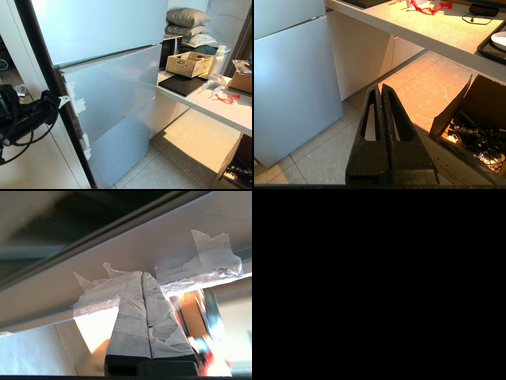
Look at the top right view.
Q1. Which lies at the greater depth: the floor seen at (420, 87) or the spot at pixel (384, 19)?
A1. the floor seen at (420, 87)

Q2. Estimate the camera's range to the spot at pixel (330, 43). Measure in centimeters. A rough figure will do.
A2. 89 cm

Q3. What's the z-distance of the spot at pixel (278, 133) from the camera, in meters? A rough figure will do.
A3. 0.93 m

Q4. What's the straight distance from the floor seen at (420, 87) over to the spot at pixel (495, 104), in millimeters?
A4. 647 mm

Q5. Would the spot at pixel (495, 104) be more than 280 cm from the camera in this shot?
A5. no

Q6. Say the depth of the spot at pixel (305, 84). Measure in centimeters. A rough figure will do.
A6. 90 cm

